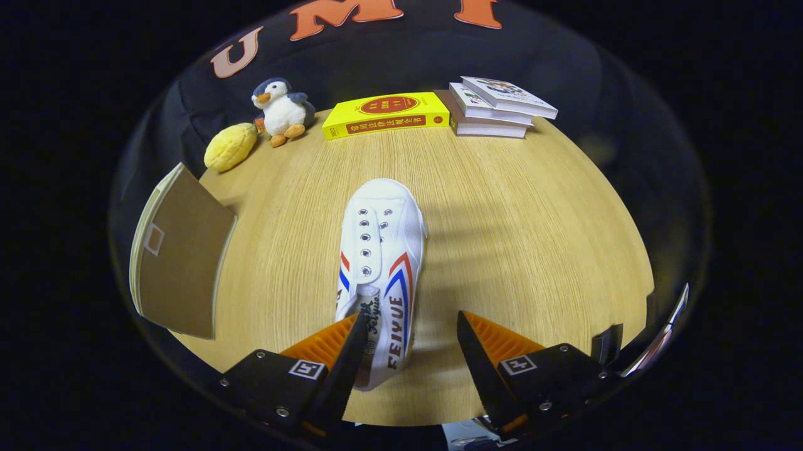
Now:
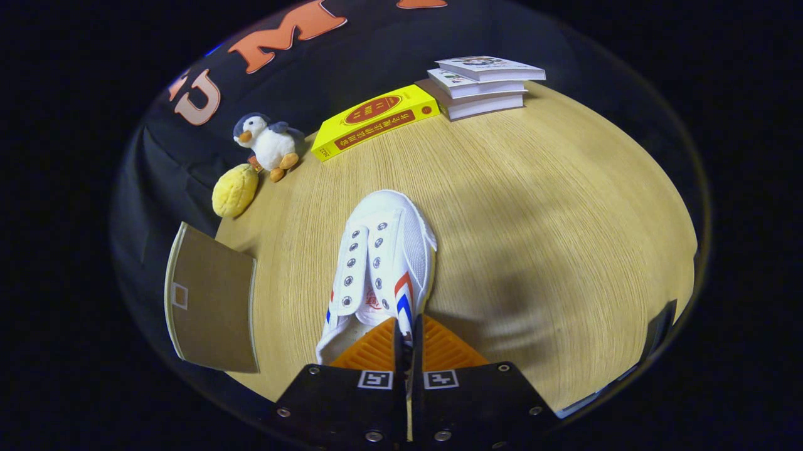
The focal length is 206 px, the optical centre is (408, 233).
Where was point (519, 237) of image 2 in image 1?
[490, 243]
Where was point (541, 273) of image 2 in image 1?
[502, 274]
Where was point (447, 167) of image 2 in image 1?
[444, 174]
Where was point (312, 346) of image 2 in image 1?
[285, 313]
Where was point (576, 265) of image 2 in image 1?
[531, 274]
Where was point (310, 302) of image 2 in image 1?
[292, 267]
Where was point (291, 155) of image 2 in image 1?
[299, 126]
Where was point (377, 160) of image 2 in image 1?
[383, 151]
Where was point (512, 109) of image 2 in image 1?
[513, 138]
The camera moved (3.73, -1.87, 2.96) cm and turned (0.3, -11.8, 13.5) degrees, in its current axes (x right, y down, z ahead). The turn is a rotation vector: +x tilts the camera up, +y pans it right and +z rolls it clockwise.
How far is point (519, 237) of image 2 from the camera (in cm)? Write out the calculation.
Match in image 1: (490, 243)
Lens distortion: too large to triangulate
Depth by eye ≈ 18.1 cm
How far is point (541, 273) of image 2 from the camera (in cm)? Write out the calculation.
Match in image 1: (502, 274)
Lens distortion: too large to triangulate
Depth by eye ≈ 15.8 cm
